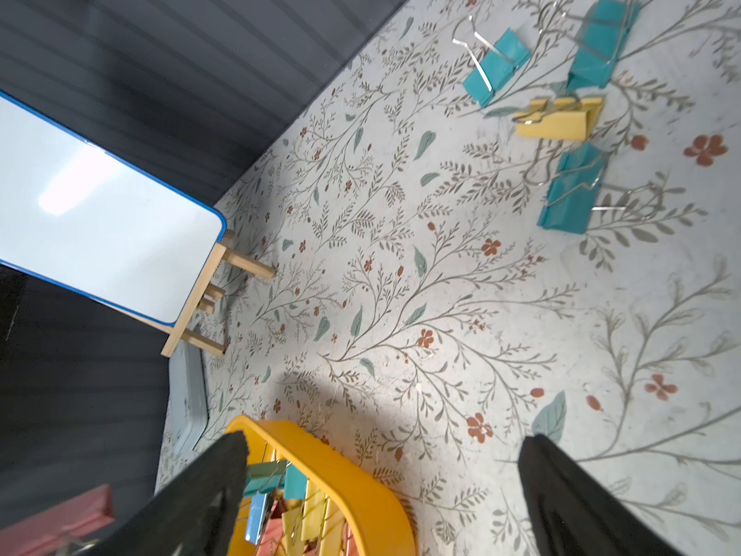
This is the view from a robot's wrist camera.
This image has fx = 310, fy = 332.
fingers to the teal binder clip at (506, 56) how far
No need to be exact.
about 29cm

Whether the yellow clip at (564, 120) is to the gripper's right. (yes/no)
yes

How far ahead along the tool axis is the yellow clip at (564, 120) from the TCP? No need to be exact.
about 17cm

Which vertical adjustment, up or down in the camera picture, aims the jaws straight at the yellow clip at (564, 120)?
up

